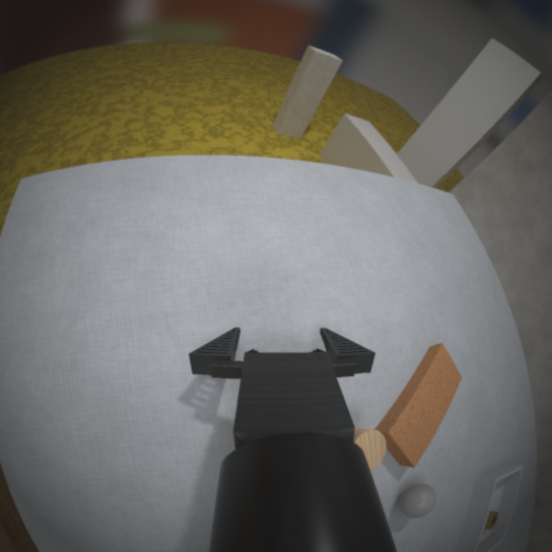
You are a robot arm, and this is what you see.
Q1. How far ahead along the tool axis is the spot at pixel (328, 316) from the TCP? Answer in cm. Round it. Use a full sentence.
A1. Along where the gripper points, the separation between its tips and the spot at pixel (328, 316) is 4 centimeters.

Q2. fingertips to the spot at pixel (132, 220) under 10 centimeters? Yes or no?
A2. No

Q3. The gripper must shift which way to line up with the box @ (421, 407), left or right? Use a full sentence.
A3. For alignment with the box @ (421, 407), the direction of travel is right.

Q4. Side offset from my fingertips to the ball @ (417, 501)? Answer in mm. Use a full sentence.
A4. Measured sideways from the fingers, the position of the ball @ (417, 501) is 125 millimeters right.

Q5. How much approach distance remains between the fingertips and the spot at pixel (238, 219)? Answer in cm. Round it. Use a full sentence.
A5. The gripper's remaining advance to be level with the spot at pixel (238, 219) is 8 centimeters.

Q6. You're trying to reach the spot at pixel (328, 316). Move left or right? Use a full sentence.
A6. The spot at pixel (328, 316) lies to the gripper's right.

